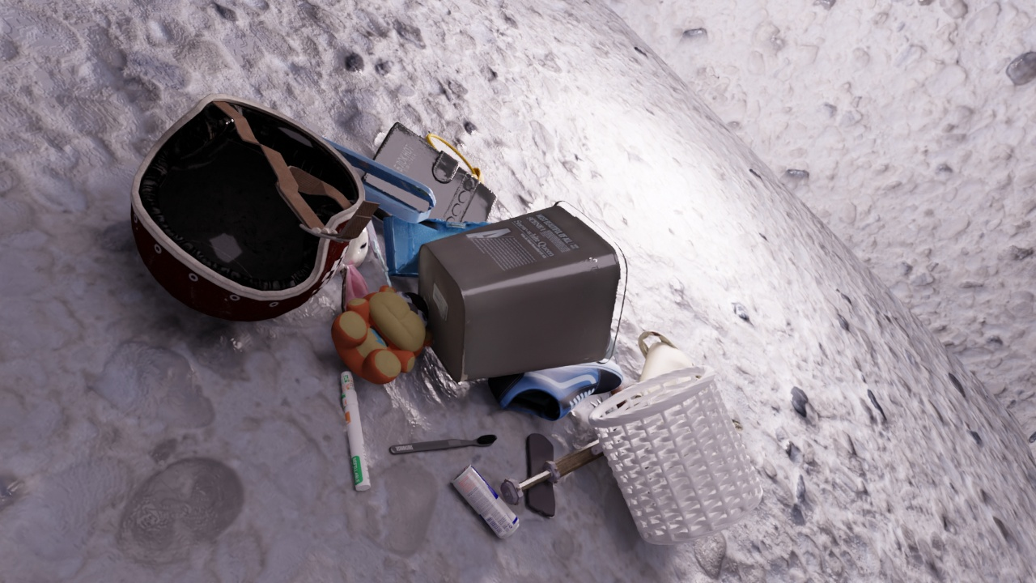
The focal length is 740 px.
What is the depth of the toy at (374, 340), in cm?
92.9
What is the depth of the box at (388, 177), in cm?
106.6
